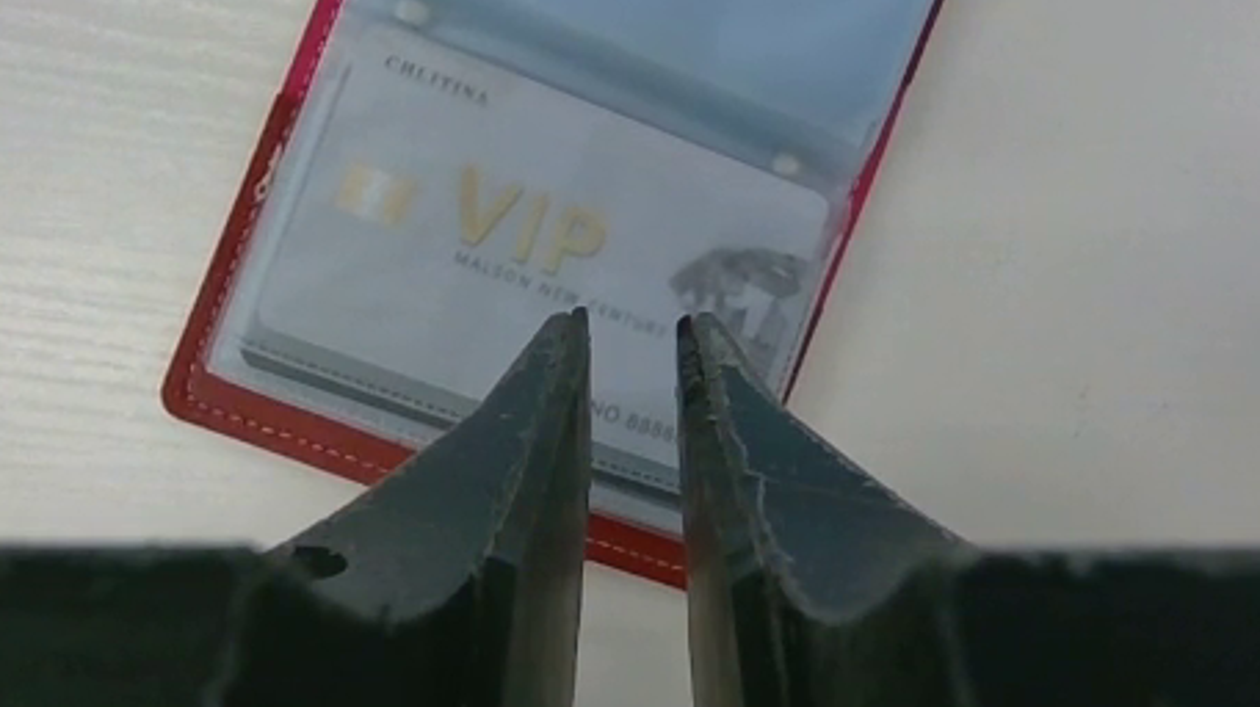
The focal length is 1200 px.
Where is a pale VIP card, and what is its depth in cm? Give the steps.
Pixel: (482, 208)
Opposite edges: (273, 185), (782, 370)
Span in pixels = √((782 - 273)² + (370 - 185)²) = 542 px
Real span ≈ 9.3 cm
Distance from the camera = focal length · real span / span in pixels = 1200 · 9.3 / 542 = 20.6 cm
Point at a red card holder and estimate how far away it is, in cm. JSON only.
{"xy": [222, 404], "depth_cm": 20.0}
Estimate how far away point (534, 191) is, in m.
0.203
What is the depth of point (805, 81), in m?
0.210
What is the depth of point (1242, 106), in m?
0.236
